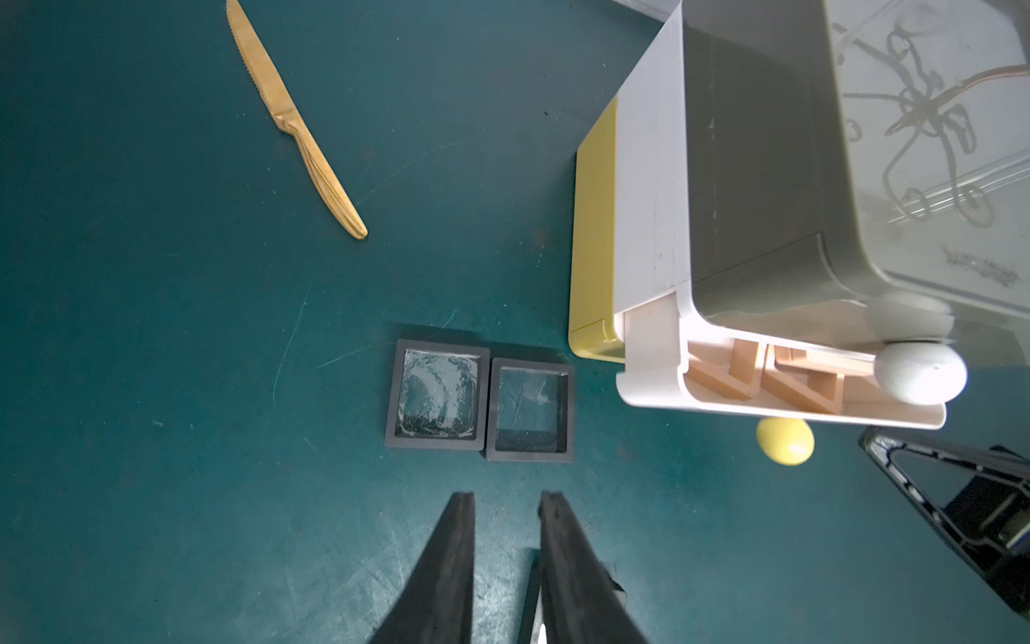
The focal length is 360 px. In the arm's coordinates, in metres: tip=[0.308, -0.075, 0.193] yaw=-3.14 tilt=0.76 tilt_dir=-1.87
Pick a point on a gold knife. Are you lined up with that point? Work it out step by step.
Gold knife: pixel (295, 120)
Where the gripper would land if lowered straight down: (444, 451)
Gap right in the picture ≈ -0.125 m
Gap up in the picture ≈ 0.233 m
Picture right, in the arm's axes = (cos(yaw), sin(yaw)) = (cos(-3.14), sin(-3.14)) = (-1.000, -0.002)
Picture up, in the arm's axes = (-sin(yaw), cos(yaw)) = (0.002, -1.000)
Move = gap right * picture right + gap up * picture up = -0.125 * (-1.000, -0.002) + 0.233 * (0.002, -1.000) = (0.125, -0.233) m
Target = tip + move = (0.308, -0.075) + (0.125, -0.233) = (0.433, -0.308) m
Distance to move = sqrt(0.125^2 + (-0.233)^2) = 0.264 m
Lined up (within 0.02 m)? 0.264 >= 0.02, so no
